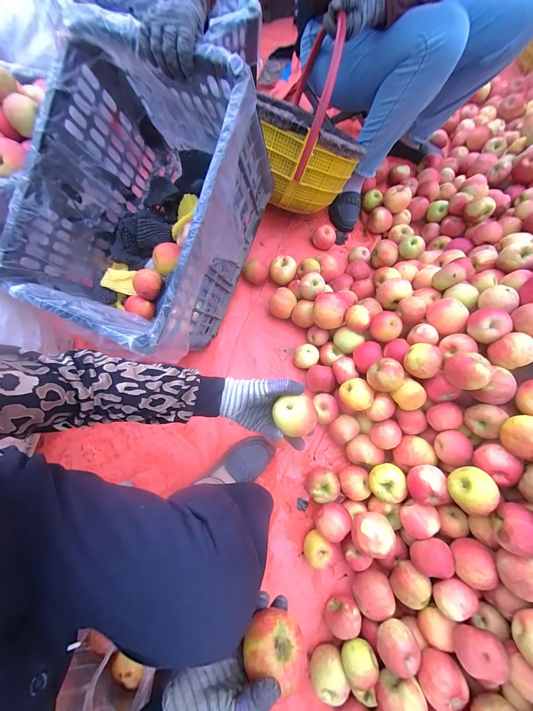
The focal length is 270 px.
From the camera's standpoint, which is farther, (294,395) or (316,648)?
(316,648)

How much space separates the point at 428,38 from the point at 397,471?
0.885 m

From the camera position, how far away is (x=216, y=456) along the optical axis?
659 millimetres

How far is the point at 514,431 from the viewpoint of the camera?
0.470 metres

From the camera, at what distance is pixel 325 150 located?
0.649 meters

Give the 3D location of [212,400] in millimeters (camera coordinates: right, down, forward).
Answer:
(-80, 66, 398)

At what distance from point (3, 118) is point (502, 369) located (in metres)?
1.167

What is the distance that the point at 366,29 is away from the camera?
0.582 meters

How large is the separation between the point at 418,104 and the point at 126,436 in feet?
3.509

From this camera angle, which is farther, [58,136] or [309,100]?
[309,100]

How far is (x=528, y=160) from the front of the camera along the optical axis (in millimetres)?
774

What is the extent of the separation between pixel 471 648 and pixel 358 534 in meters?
0.216

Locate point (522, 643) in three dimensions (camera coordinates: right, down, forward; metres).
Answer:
(0.391, 0.439, 0.413)

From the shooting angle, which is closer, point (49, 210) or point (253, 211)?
point (49, 210)

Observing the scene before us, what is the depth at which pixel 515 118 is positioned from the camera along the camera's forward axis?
0.954 meters

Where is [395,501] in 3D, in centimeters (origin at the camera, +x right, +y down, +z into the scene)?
(26.5, 30.0, 55.5)

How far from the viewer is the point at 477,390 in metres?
0.524

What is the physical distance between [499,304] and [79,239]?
0.928m

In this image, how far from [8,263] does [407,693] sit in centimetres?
103.6

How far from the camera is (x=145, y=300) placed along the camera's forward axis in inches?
25.35

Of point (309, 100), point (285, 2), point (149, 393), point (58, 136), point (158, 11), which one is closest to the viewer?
point (149, 393)

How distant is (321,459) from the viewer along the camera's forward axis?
0.675 meters

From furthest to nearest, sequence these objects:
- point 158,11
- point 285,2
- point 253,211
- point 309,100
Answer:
point 285,2 > point 309,100 > point 253,211 > point 158,11
